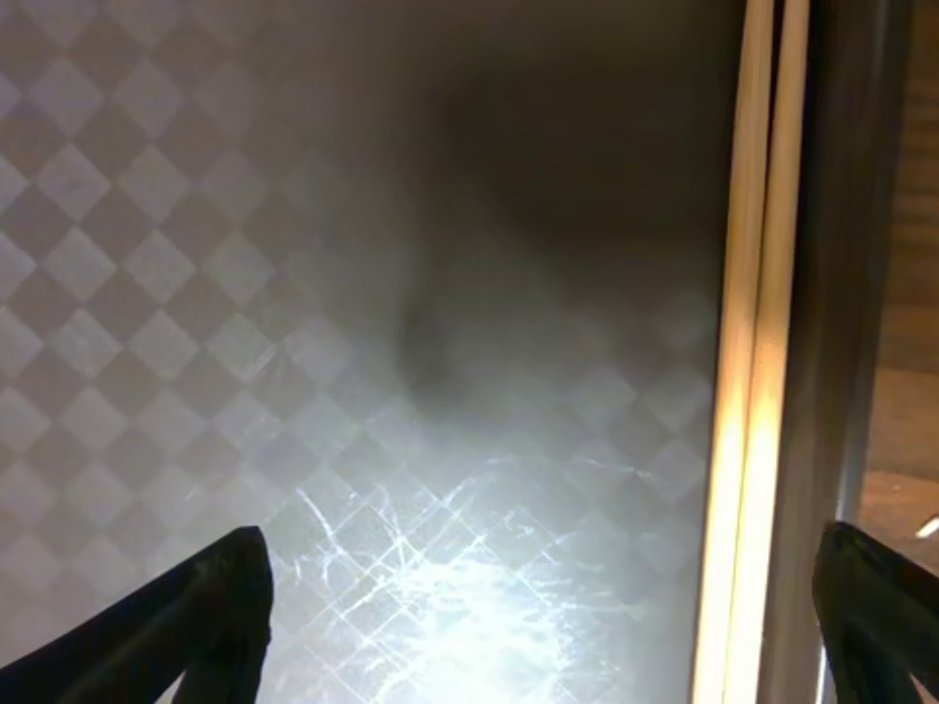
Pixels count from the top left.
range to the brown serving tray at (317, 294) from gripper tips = 8 centimeters
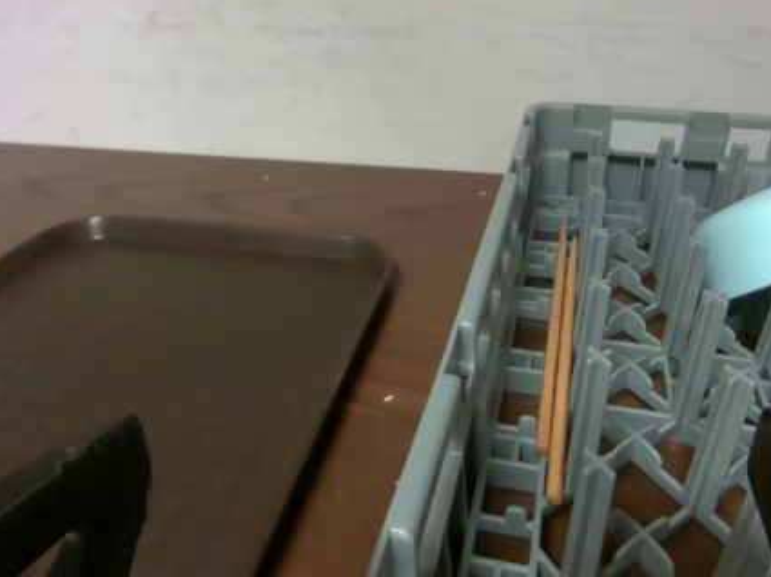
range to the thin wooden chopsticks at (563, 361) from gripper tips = 24 centimeters
